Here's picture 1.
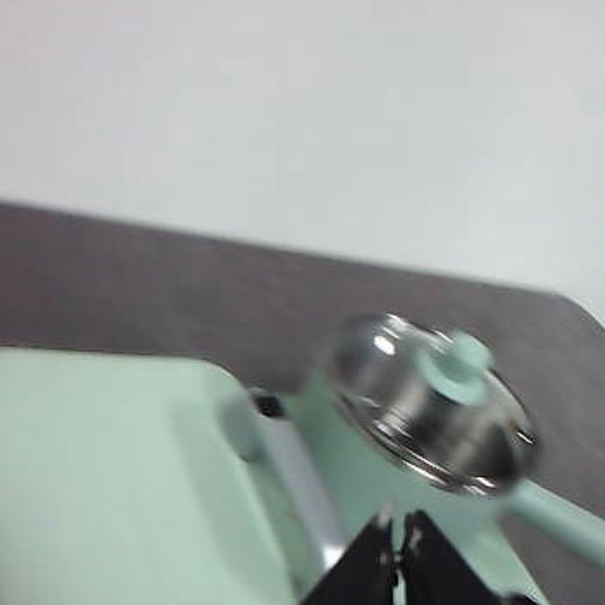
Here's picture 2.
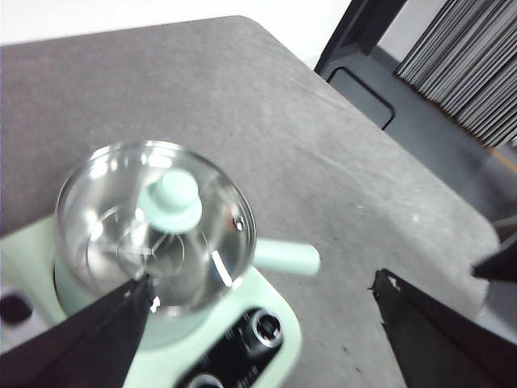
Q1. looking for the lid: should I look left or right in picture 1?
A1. right

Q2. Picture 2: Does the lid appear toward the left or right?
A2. left

